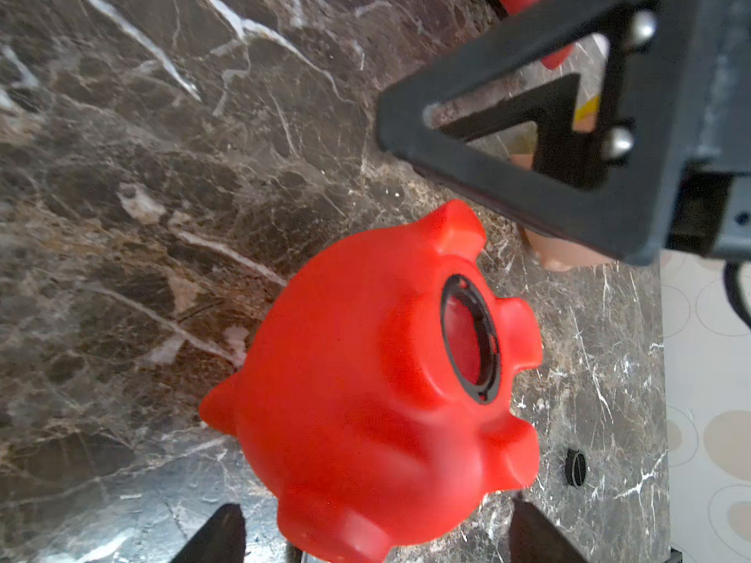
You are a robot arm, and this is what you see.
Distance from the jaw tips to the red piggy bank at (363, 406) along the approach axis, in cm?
1.6 cm
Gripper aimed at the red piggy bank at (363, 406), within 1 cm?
no
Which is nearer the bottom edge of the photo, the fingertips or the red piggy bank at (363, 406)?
the fingertips
